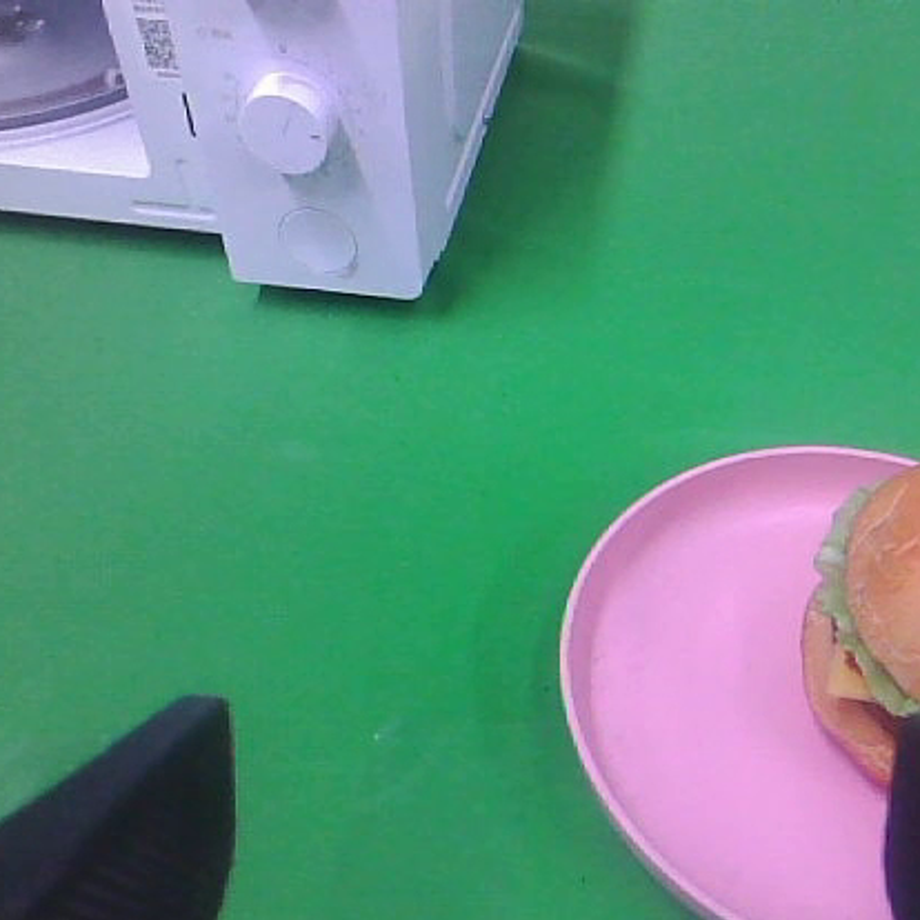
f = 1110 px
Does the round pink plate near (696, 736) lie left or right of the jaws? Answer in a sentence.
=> For alignment with the round pink plate near (696, 736), the direction of travel is right.
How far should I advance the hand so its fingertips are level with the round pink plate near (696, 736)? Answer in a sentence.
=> Counting only the direction the gripper points, the round pink plate near (696, 736) is ahead of the jaw tips by 9.0 inches.
